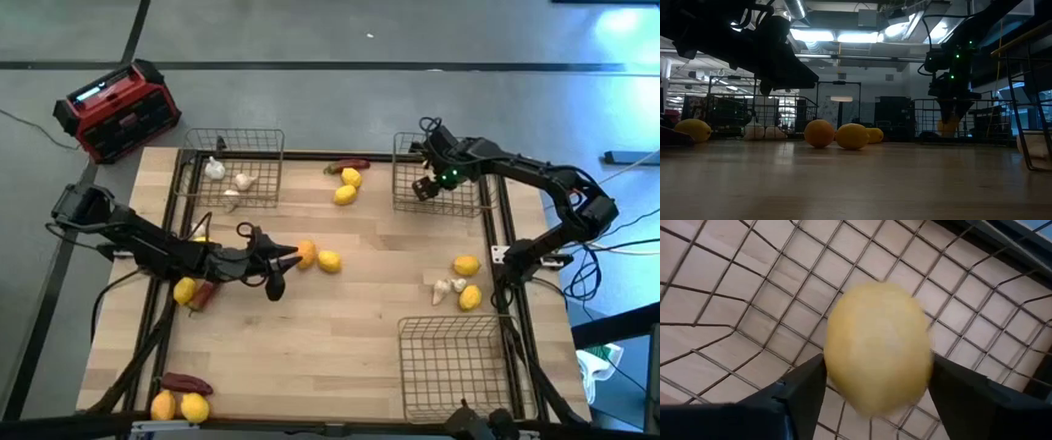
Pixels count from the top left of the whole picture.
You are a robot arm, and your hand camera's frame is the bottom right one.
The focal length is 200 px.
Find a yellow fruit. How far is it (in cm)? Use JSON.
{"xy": [877, 345], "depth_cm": 8.6}
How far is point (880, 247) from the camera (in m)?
0.17
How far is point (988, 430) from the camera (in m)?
0.06
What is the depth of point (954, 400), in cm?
7.8
